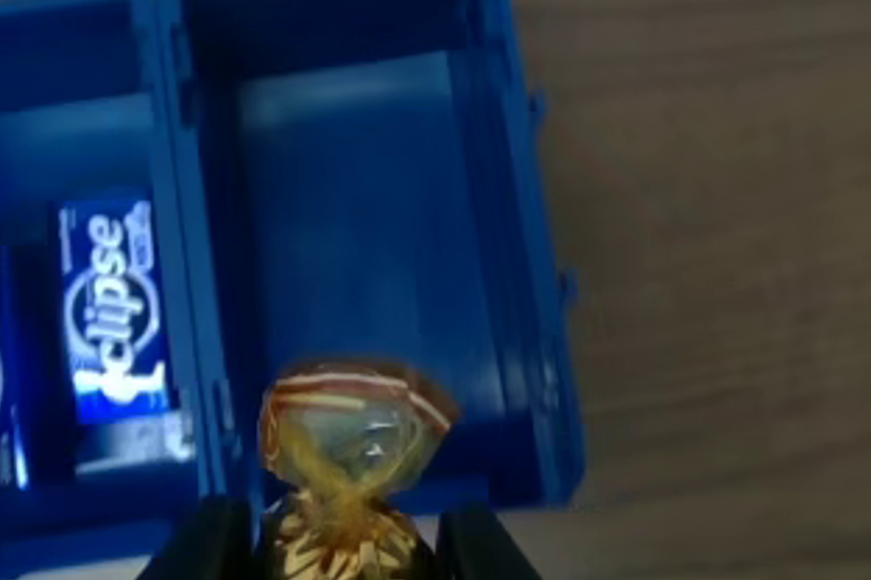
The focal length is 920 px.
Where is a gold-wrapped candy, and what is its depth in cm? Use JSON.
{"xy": [355, 419], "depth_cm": 8.6}
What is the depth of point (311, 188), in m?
0.34
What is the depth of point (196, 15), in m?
0.28
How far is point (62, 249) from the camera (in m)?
0.30
